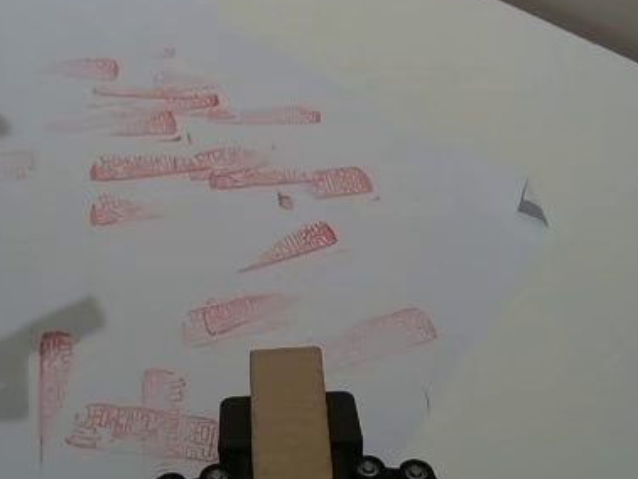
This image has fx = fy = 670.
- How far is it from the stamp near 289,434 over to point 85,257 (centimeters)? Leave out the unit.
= 9.6
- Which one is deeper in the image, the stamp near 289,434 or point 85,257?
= point 85,257
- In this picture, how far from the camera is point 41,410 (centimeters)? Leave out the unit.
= 17.7
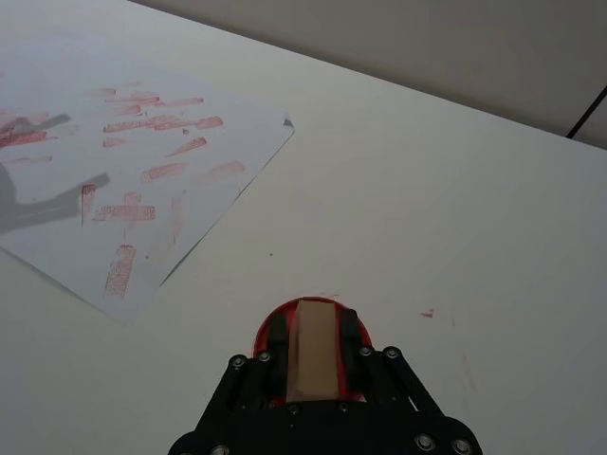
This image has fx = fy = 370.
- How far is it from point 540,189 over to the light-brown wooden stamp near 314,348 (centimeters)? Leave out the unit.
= 23.6
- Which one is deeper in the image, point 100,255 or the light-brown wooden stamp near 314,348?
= point 100,255
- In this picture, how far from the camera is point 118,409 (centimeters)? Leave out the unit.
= 18.9
